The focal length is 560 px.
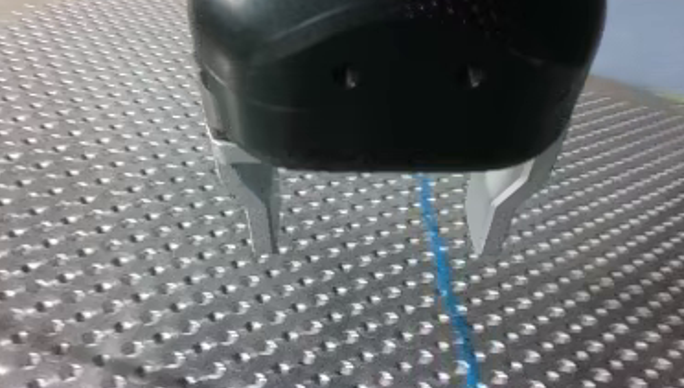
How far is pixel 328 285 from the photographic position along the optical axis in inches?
12.75

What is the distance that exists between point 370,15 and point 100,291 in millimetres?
262

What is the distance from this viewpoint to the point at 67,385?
245 millimetres

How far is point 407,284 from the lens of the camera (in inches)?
13.45

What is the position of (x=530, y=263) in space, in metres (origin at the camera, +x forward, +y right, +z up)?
(0.377, 0.126, -0.047)

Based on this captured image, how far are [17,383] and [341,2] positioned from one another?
0.795 ft

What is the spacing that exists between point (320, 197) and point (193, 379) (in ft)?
0.536

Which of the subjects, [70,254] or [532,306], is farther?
[532,306]

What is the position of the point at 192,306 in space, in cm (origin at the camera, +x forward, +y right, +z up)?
(29.3, -7.9, -5.9)

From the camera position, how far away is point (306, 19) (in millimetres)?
79

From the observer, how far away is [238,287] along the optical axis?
12.18 inches

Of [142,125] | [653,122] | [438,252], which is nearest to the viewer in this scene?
[438,252]

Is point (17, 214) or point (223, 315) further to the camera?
point (17, 214)

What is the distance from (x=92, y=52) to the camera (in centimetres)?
48.2

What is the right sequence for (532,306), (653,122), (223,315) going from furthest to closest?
(653,122), (532,306), (223,315)

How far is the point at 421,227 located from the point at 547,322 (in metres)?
0.099

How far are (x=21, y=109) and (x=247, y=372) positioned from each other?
0.269 m

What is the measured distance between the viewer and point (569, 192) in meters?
0.460

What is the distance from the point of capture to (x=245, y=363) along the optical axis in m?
0.272

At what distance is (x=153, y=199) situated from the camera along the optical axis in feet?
1.156

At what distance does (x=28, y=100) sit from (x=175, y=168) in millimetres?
129

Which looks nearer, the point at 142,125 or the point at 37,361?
the point at 37,361

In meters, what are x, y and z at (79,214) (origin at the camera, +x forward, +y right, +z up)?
(0.329, -0.155, -0.012)
